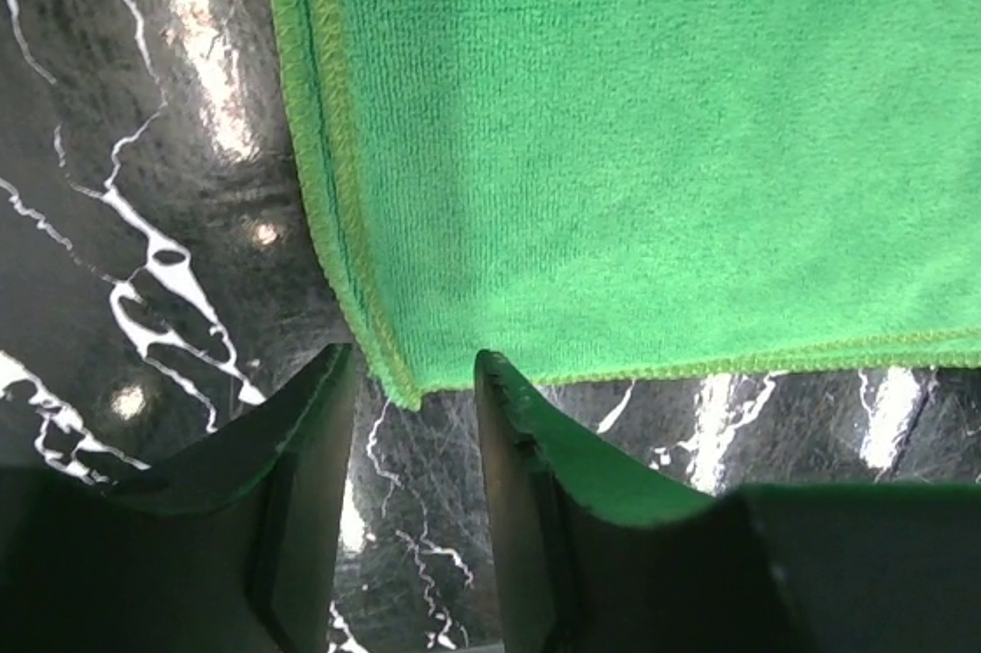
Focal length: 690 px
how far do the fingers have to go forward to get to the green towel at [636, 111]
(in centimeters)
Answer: 4.0cm along the approach axis.
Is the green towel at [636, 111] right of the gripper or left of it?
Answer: right
